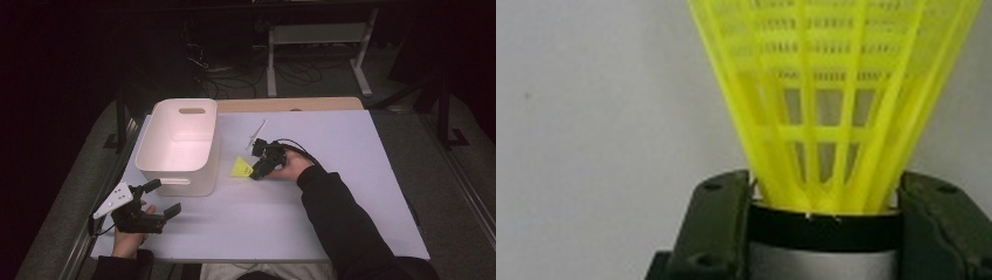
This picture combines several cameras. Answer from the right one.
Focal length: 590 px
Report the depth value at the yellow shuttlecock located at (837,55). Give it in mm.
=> ~77 millimeters.
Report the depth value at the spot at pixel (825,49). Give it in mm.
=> ~77 millimeters.
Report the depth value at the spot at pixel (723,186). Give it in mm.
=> ~92 millimeters.
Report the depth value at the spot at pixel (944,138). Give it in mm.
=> ~124 millimeters.
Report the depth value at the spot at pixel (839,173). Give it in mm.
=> ~80 millimeters.
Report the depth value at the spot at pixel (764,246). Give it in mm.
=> ~84 millimeters.
